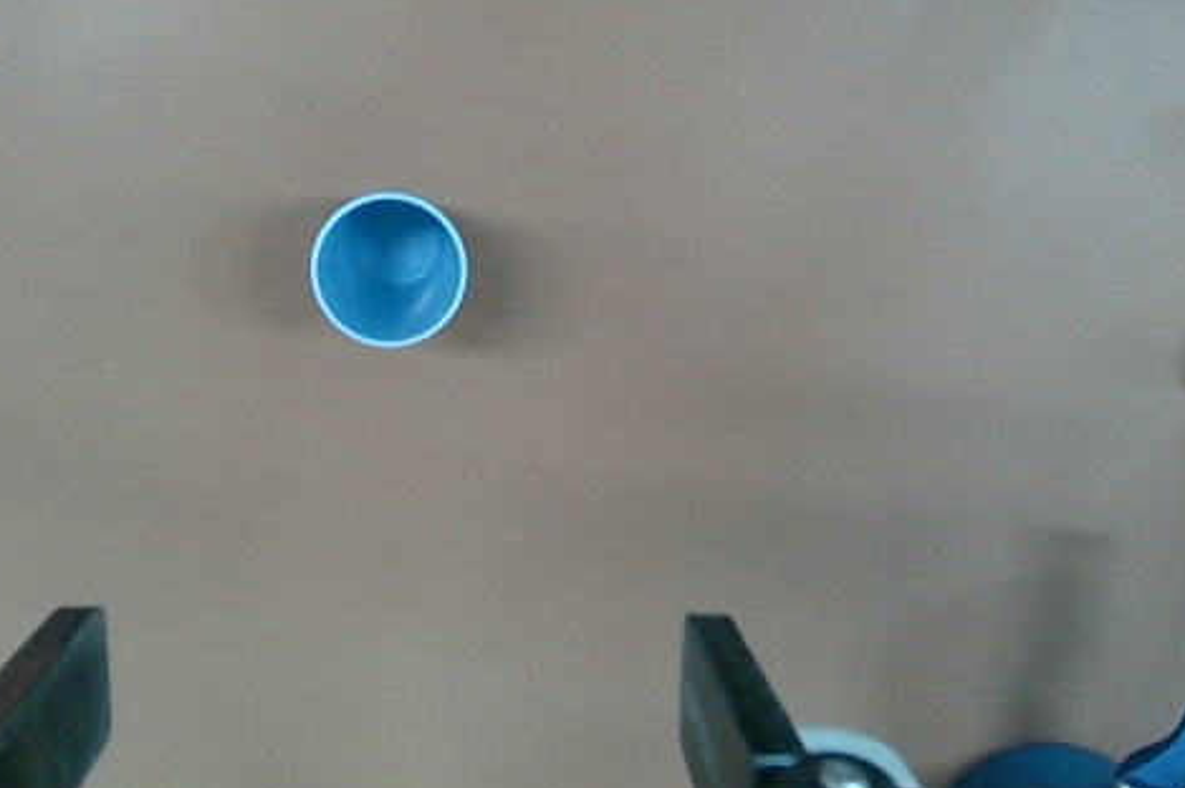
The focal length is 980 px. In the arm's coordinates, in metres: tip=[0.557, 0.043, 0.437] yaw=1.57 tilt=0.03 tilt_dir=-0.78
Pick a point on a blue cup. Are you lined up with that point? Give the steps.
Blue cup: pixel (387, 258)
Going straight down, the gripper lands at: (455, 306)
Error right in the picture ≈ -0.044 m
Error up in the picture ≈ 0.014 m
Picture right, in the arm's axes = (cos(yaw), sin(yaw)) = (cos(1.57), sin(1.57)) = (0.001, 1.000)
Picture up, in the arm's axes = (-sin(yaw), cos(yaw)) = (-1.000, 0.001)
Move = error right × picture right + error up × picture up = -0.044 × (0.001, 1.000) + 0.014 × (-1.000, 0.001) = (-0.014, -0.044) m
New position = tip + move = (0.557, 0.043) + (-0.014, -0.044) = (0.543, -0.001) m
Distance to move = √((-0.014)² + (-0.044)²) = 0.046 m
Lined up (within 0.02 m)? 0.046 ≥ 0.02, so no
